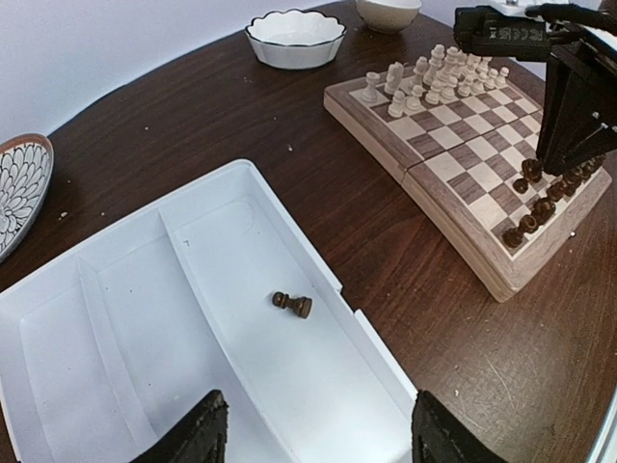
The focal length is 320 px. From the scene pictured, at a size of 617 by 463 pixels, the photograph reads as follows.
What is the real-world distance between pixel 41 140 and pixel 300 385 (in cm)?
39.2

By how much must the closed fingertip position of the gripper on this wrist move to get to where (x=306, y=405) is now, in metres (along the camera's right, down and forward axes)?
(-0.009, 0.057, 0.106)

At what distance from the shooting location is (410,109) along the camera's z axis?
32.6 cm

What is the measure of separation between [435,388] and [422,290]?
0.255 ft

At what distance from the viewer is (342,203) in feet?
0.94

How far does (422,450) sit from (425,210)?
232mm

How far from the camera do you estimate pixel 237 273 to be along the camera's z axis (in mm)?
244

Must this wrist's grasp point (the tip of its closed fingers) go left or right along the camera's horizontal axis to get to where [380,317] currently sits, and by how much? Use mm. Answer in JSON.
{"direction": "right", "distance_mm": 46}

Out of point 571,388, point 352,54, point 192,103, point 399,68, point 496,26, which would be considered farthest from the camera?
point 352,54

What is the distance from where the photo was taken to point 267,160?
1.017 ft

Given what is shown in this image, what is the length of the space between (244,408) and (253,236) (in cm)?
13.3

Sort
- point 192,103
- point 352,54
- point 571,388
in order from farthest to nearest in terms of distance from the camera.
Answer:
point 352,54 > point 192,103 > point 571,388

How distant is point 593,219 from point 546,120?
0.23 metres

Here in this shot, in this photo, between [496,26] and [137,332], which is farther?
[137,332]

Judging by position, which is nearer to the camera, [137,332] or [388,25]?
[137,332]

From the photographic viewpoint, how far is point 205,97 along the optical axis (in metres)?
0.36

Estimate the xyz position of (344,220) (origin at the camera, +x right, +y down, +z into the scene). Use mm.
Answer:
(24, -18, 278)

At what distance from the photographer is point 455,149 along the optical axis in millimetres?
298

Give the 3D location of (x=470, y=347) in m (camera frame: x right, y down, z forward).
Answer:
(0.120, 0.083, 0.225)

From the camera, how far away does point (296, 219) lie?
0.907 ft

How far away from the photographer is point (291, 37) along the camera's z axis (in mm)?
435

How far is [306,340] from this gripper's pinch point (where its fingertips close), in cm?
13.0

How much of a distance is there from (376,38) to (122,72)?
0.41m

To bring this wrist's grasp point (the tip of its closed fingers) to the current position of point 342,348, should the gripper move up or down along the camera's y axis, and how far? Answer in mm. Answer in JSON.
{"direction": "down", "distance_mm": 23}

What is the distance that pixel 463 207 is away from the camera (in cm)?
26.1

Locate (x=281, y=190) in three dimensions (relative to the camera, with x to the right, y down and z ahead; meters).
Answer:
(-0.033, -0.046, 0.292)

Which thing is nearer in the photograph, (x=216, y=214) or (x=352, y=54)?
(x=216, y=214)
